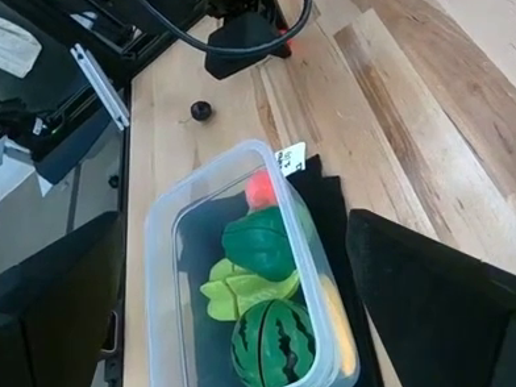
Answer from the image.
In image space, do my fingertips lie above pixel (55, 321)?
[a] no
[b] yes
b
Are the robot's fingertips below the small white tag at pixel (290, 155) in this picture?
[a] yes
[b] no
a
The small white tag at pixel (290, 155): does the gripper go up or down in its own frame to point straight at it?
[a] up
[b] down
b
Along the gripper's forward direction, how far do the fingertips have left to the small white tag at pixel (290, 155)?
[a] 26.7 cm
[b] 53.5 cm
a
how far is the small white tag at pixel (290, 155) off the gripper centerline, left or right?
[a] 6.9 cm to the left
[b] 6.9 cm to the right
b
